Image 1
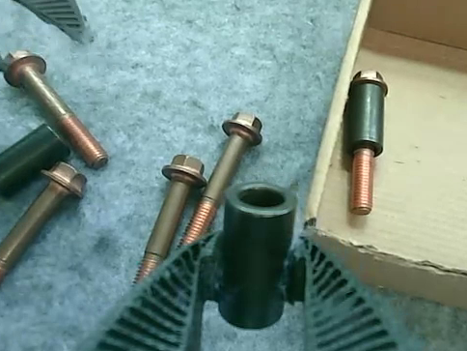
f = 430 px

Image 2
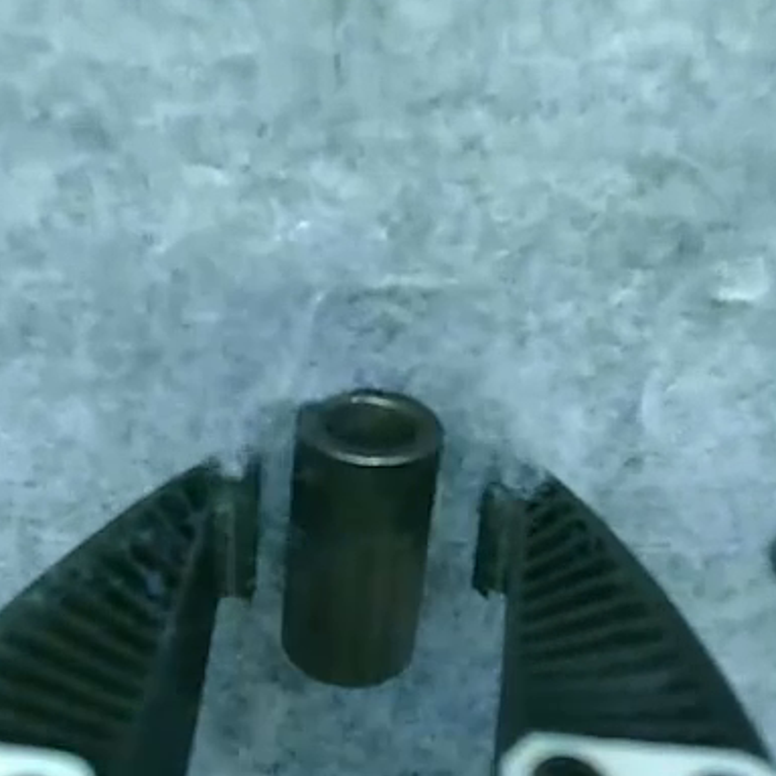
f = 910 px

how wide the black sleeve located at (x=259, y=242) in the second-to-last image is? 19 mm.
